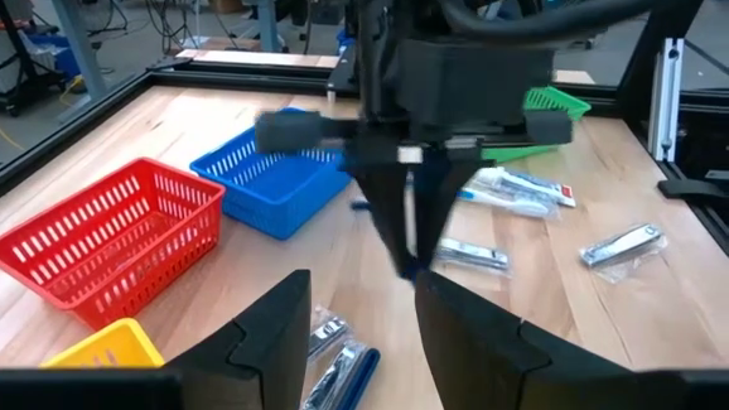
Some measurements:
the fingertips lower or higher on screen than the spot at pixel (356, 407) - higher
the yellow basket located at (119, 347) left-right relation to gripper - left
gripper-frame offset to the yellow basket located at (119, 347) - 5.4 inches to the left, 3.9 inches down, 4.1 inches forward
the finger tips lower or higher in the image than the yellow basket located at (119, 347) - higher
